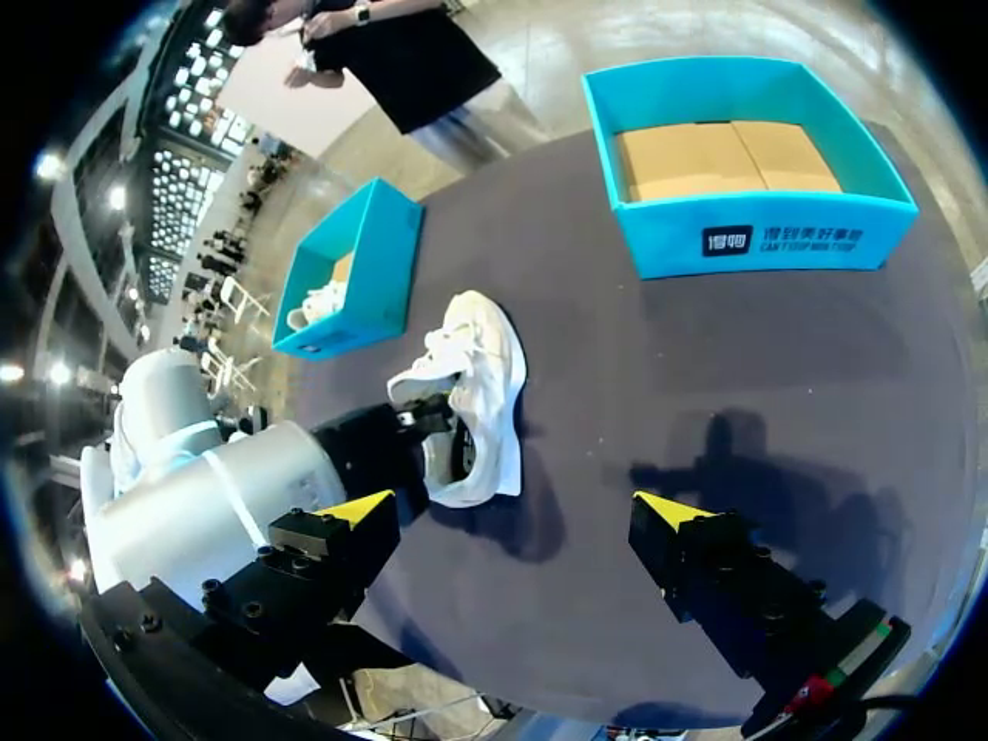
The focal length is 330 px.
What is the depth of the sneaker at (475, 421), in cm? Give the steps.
Actual size ≈ 21.7 cm
Opposite edges: (438, 329), (504, 492)
Size in the image = √((504 - 438)² + (492 - 329)²) = 176 px
Depth = focal length × actual size / size in the image = 330 × 21.7 / 176 = 40.7 cm
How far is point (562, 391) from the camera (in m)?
0.399
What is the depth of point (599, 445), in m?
0.364
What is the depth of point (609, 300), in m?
0.388
